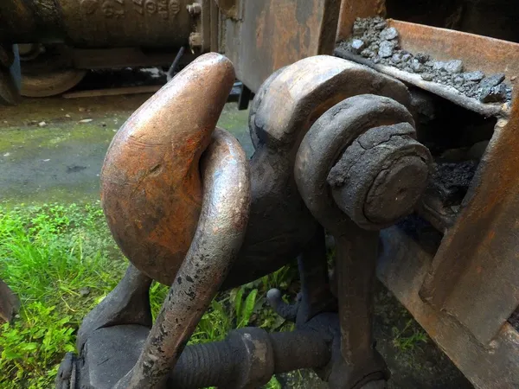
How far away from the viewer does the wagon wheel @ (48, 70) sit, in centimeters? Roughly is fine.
474 centimetres
